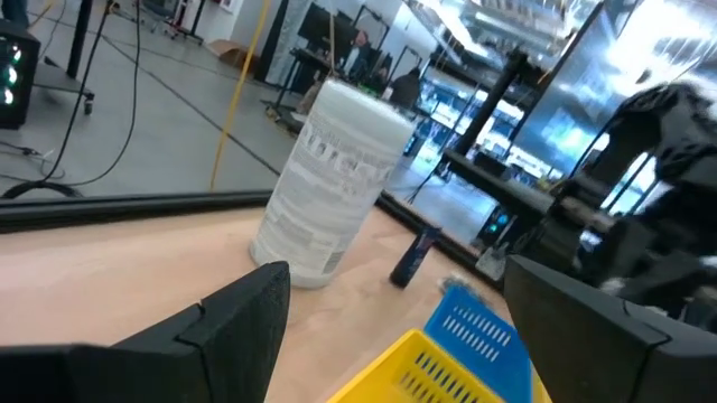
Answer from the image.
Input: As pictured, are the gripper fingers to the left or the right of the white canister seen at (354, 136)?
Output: right
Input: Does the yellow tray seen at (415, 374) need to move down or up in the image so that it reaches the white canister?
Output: up
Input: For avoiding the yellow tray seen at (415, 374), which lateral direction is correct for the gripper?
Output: left
